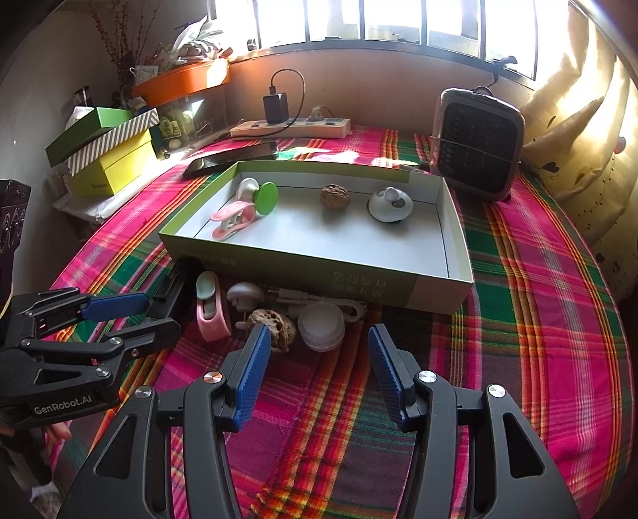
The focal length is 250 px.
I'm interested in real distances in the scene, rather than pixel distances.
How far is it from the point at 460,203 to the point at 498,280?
4.70 inches

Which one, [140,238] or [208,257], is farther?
[140,238]

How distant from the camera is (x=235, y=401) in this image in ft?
0.222

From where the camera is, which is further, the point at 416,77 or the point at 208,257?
the point at 416,77

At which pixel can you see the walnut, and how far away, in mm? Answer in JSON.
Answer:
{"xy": [275, 325], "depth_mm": 130}

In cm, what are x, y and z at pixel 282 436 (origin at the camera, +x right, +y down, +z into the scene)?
(-1.8, 9.0, 10.8)

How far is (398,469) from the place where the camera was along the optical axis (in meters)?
0.090

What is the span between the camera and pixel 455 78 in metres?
0.346

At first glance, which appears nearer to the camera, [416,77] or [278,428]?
[278,428]

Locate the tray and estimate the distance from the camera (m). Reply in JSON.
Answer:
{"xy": [319, 276], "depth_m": 0.155}

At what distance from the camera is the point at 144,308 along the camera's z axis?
159 millimetres

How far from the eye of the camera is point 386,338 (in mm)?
100

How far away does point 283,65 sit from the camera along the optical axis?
461 millimetres

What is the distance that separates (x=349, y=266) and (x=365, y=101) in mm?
517

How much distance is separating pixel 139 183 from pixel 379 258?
48.0 cm

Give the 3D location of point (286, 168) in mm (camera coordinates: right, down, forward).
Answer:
(-35, -113, 262)

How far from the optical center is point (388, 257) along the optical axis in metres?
0.192

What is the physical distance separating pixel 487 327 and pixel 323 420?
128mm

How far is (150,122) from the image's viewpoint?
0.354m
